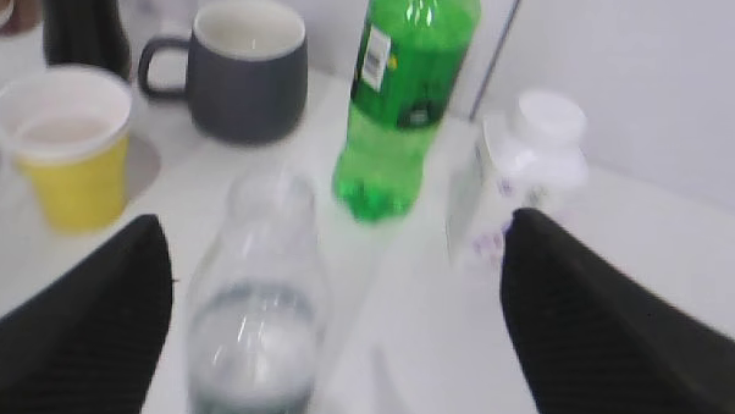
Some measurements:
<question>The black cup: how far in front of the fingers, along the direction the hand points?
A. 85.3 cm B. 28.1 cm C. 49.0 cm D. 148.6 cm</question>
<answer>B</answer>
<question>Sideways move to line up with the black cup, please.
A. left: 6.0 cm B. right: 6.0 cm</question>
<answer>A</answer>
